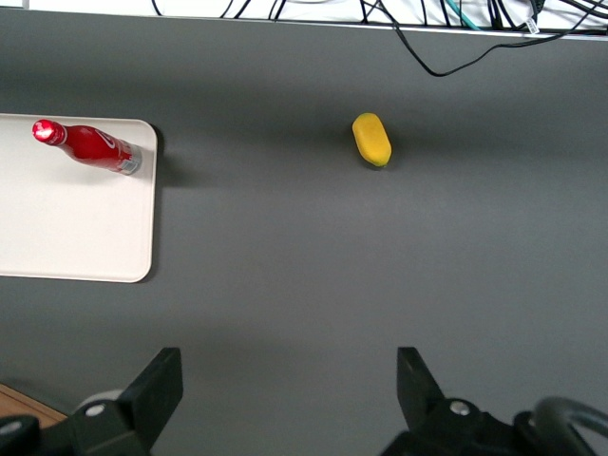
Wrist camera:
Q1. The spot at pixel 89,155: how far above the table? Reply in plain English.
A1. The spot at pixel 89,155 is 12.0 centimeters above the table.

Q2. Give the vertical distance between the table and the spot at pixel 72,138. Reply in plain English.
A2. Relative to the table, the height of the spot at pixel 72,138 is 14.8 centimeters.

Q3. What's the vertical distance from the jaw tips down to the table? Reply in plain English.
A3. To bring its tips level with the table, the hand must descend 44.7 centimeters.

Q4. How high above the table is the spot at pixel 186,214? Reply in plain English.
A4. Measured up from the table, the spot at pixel 186,214 is at 0.0 centimeters.

